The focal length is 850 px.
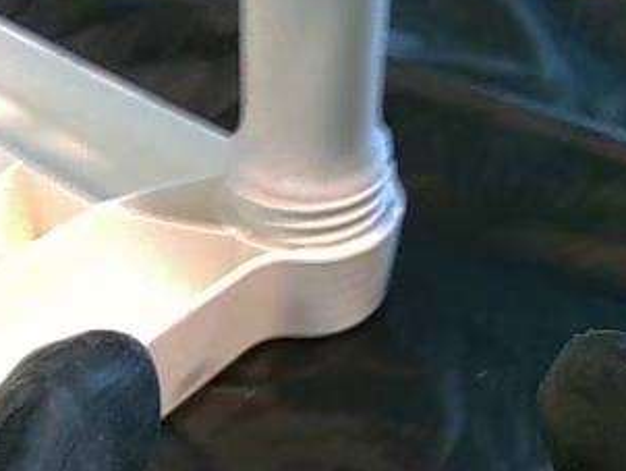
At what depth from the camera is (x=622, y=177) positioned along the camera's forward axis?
0.31 meters

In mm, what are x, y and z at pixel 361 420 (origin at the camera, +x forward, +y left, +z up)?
(221, -13, -49)

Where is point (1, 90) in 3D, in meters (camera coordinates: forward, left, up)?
(0.307, 0.114, 0.053)

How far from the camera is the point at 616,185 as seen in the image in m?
0.30

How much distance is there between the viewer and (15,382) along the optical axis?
76mm

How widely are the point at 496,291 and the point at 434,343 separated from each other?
3.0 cm

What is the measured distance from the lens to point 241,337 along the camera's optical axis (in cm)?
23.2

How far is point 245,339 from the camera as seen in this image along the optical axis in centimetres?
23.4

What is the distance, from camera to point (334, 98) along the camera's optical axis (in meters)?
0.22

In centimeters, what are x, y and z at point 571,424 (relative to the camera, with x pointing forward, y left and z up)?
(9.6, -3.0, -2.2)

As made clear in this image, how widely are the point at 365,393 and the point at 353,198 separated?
2.18 inches

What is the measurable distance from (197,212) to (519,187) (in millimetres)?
119

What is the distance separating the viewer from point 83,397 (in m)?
0.08

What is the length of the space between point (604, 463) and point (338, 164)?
0.15 metres

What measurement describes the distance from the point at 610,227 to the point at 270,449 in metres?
0.14

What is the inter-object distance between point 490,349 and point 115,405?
0.17 metres

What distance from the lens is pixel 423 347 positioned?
0.24 meters

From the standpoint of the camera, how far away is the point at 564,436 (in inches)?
3.82
